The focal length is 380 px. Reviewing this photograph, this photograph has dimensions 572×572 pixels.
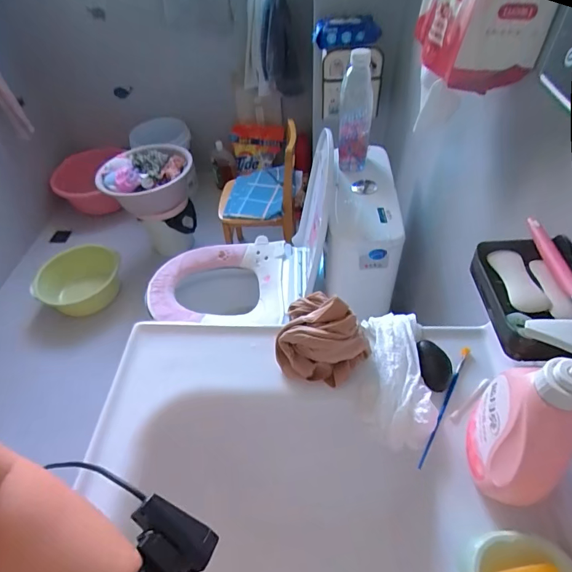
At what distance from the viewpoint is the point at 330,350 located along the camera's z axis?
1.434 feet

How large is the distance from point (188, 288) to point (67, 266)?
0.802 metres

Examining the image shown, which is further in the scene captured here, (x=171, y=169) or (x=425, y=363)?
(x=171, y=169)

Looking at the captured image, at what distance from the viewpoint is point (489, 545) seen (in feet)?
1.079

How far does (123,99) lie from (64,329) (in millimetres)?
1478

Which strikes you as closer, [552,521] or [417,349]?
[552,521]

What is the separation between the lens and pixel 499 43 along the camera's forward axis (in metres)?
0.442

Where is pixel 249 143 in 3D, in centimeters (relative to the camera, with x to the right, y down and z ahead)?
(-19.8, -76.8, 205.2)

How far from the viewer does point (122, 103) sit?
237.2 cm

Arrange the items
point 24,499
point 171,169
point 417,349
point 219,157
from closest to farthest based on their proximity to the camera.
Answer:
point 24,499 → point 417,349 → point 171,169 → point 219,157

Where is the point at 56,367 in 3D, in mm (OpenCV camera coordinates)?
(-999, 355, 1661)

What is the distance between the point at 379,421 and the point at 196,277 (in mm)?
986

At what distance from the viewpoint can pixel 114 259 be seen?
180.5cm

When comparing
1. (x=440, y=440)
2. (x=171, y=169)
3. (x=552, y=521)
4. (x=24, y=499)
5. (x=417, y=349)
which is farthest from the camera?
(x=171, y=169)

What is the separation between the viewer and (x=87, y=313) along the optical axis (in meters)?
1.719

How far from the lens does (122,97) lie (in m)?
2.266

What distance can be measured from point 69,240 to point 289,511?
223.9cm

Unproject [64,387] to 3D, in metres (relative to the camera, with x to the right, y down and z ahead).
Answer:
(-0.965, 0.443, 1.662)

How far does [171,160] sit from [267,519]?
61.66 inches

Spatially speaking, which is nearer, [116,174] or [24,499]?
[24,499]

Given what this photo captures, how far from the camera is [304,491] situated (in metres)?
0.444

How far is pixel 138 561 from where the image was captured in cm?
27.7

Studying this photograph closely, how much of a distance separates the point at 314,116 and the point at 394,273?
848mm
